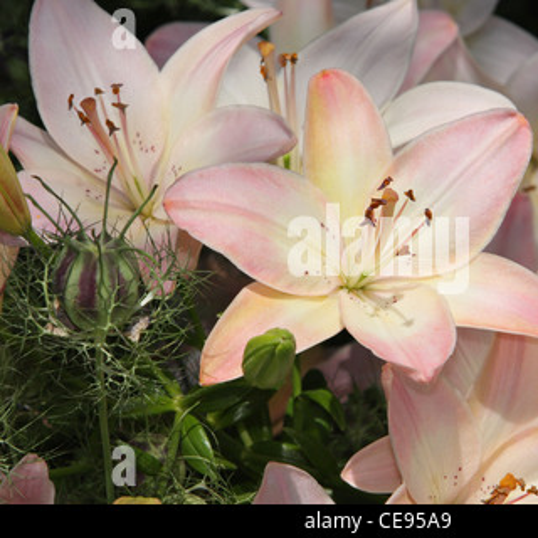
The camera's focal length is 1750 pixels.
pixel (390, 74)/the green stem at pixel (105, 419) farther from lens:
Pixel (390, 74)
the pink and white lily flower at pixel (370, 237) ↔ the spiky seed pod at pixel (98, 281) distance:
108 mm
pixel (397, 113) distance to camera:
659 mm
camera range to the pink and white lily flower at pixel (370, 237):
615 mm
